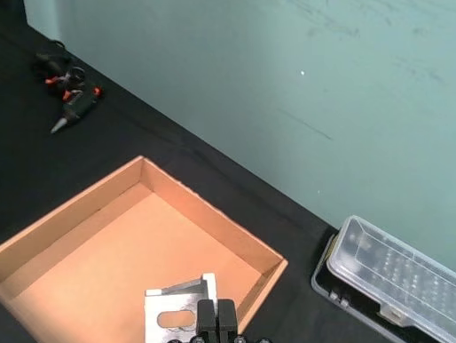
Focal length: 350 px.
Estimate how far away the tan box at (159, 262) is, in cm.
32.7
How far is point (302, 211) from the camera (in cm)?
46.0
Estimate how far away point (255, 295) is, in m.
0.346
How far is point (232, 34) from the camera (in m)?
0.693
